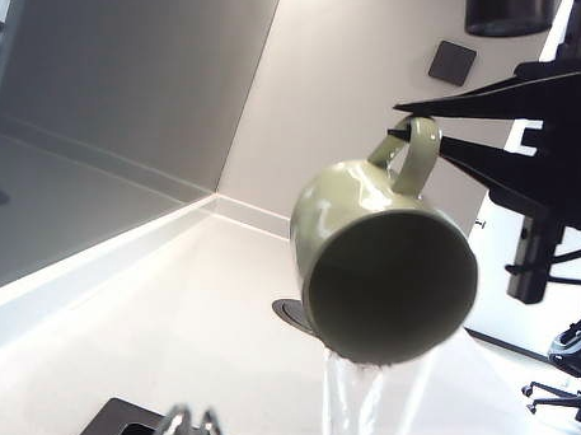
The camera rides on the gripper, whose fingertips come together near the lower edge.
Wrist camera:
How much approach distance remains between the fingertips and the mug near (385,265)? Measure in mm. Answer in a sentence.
Only counting the approach direction, the mug near (385,265) is forward of the fingertip plane by 230 mm.

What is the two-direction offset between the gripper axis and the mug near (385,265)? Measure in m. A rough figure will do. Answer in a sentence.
The alignment correction needed for the mug near (385,265) in the end effector's frame is 0.09 m right and 0.13 m down.

